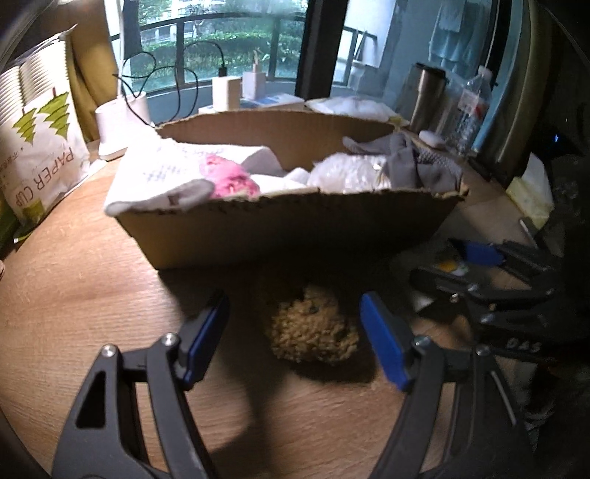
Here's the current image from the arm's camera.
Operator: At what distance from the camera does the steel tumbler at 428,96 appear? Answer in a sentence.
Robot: The distance between the lens and the steel tumbler at 428,96 is 34.7 centimetres.
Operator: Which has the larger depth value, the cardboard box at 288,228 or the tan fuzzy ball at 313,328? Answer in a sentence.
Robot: Comparing the cardboard box at 288,228 with the tan fuzzy ball at 313,328, the object at greater depth is the cardboard box.
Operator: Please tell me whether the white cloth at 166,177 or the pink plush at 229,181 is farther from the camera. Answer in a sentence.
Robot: Between the white cloth at 166,177 and the pink plush at 229,181, the object deeper in the scene is the pink plush.
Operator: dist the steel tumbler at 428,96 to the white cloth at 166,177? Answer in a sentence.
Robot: The distance of the steel tumbler at 428,96 from the white cloth at 166,177 is about 50.6 centimetres.
